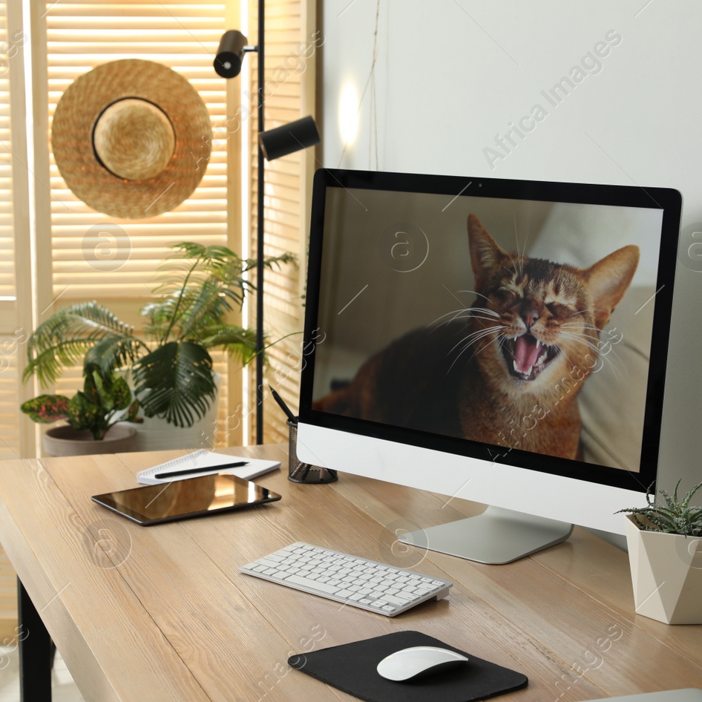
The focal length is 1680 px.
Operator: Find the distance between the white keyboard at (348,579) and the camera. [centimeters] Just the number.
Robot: 201.6
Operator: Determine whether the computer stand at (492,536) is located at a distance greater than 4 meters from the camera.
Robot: No
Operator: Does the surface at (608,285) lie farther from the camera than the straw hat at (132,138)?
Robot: No
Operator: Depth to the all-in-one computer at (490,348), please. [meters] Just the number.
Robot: 2.127
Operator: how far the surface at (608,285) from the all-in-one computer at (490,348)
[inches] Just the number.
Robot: 7.3
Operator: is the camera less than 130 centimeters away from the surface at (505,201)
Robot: No
